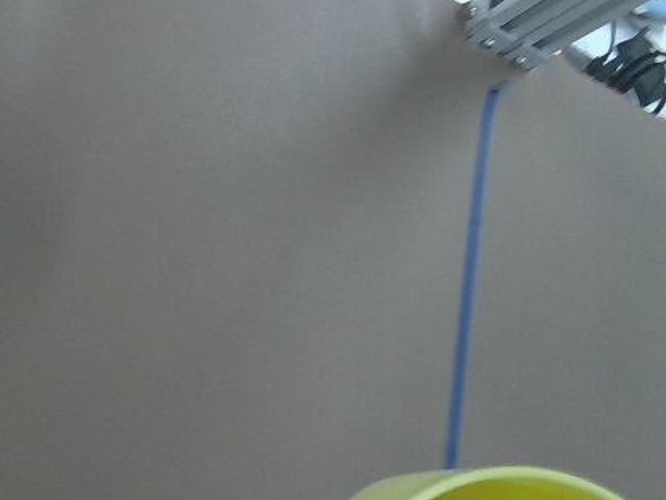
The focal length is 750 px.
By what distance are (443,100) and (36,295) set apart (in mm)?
311

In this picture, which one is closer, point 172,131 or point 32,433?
point 32,433

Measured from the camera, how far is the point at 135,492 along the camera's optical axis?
364mm

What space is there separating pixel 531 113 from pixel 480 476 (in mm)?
441

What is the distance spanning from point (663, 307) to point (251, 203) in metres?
0.369

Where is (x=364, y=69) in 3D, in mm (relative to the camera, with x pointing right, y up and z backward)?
(21, 120, -500)

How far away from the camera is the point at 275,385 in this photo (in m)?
0.418

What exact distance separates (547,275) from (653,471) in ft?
0.551

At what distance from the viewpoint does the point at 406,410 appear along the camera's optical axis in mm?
464

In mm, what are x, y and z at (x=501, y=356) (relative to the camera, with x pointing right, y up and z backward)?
(112, -71, -515)

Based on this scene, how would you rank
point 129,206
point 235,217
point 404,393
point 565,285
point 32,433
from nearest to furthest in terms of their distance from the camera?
point 32,433
point 129,206
point 235,217
point 404,393
point 565,285

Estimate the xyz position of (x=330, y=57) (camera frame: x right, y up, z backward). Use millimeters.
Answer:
(-2, 126, -487)

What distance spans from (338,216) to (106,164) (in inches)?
5.77

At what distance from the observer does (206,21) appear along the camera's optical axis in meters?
0.441

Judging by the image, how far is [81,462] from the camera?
35.3 cm

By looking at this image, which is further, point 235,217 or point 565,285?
point 565,285

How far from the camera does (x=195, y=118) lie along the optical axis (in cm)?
42.4

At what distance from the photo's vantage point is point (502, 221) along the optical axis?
1.777 feet

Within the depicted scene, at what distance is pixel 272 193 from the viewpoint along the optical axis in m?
0.442

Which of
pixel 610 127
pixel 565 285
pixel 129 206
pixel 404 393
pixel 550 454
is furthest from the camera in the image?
pixel 610 127

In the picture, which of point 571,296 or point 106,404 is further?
point 571,296

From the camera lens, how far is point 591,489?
0.613 feet

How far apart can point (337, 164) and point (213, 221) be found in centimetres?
9.7
